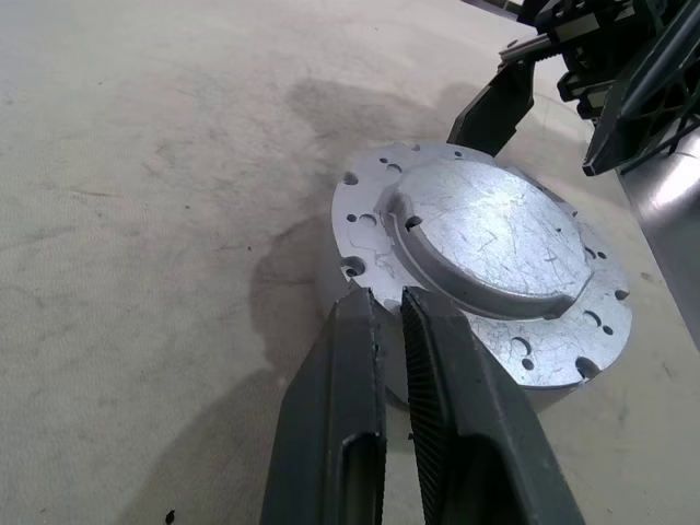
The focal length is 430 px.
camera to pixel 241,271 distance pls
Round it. 14 cm
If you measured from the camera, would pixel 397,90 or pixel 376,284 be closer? pixel 376,284
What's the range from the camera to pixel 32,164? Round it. 15 cm
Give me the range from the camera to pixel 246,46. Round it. 25 cm
